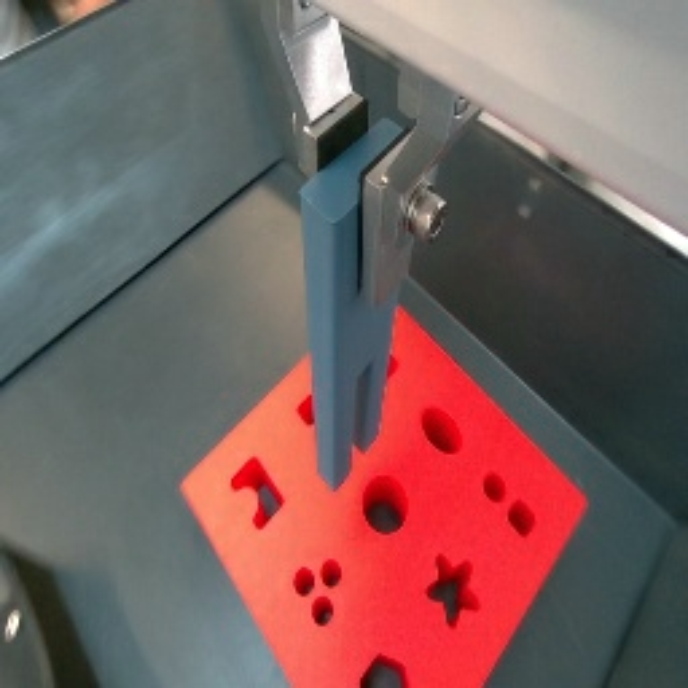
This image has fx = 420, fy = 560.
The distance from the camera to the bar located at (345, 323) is 152mm.
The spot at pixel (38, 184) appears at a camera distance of 437mm.
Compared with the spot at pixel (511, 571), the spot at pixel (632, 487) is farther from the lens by 74mm.
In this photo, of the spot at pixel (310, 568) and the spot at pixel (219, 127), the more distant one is the spot at pixel (219, 127).
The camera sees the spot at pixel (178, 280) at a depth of 491mm.
